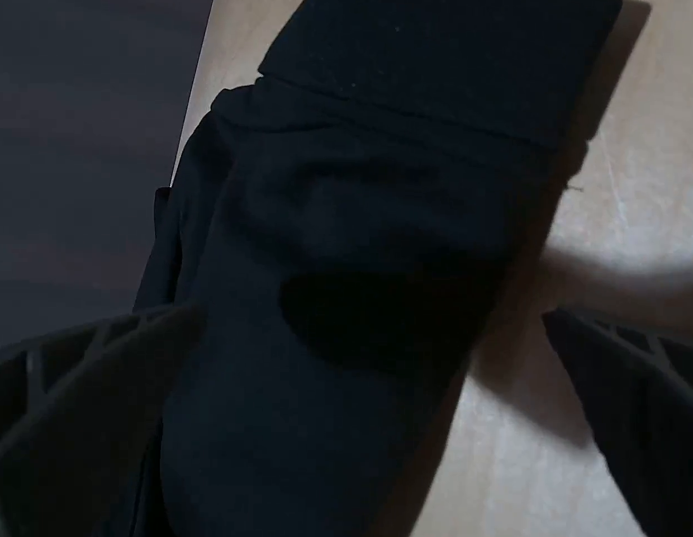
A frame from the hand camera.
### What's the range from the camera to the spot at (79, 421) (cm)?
8.0cm.

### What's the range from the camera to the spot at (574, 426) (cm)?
12.0cm.

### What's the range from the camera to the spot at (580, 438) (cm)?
11.8cm.

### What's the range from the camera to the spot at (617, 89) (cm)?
11.1cm.

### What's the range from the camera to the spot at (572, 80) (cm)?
11.1cm.

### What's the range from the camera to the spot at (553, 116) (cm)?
11.6cm.

